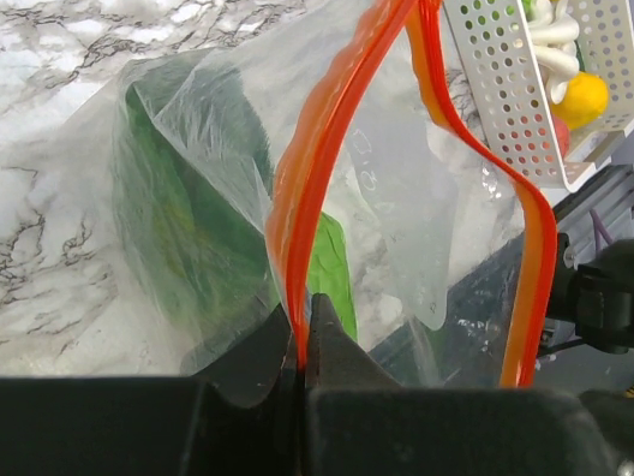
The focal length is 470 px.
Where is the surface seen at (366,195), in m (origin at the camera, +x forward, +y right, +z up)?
(0.429, 0.046, 0.039)

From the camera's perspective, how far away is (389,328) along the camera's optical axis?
1.503 feet

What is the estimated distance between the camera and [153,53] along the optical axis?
318 mm

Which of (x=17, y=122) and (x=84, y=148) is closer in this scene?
(x=17, y=122)

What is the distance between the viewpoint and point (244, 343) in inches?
3.84

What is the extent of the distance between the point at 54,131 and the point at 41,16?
0.07m

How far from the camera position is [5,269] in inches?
10.97

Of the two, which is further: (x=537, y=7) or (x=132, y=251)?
(x=537, y=7)

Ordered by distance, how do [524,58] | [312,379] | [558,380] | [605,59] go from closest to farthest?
[312,379], [524,58], [605,59], [558,380]

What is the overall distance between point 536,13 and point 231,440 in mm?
531

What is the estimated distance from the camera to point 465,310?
516 millimetres

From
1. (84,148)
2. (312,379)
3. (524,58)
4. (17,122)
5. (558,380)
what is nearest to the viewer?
(312,379)

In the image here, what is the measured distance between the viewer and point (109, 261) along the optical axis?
0.31 meters

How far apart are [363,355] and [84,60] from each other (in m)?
0.29

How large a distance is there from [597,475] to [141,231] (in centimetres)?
30.7

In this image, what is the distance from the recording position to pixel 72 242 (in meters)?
0.30

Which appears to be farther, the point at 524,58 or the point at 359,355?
the point at 524,58

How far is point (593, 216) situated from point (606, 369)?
0.25 meters

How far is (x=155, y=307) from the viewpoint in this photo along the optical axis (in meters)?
0.33

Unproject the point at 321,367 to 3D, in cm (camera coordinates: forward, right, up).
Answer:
(8.5, 0.1, -2.3)

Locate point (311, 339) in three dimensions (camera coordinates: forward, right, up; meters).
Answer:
(0.101, -0.001, -0.022)

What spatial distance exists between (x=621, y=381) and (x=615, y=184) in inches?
12.85

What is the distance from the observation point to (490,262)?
0.53 meters
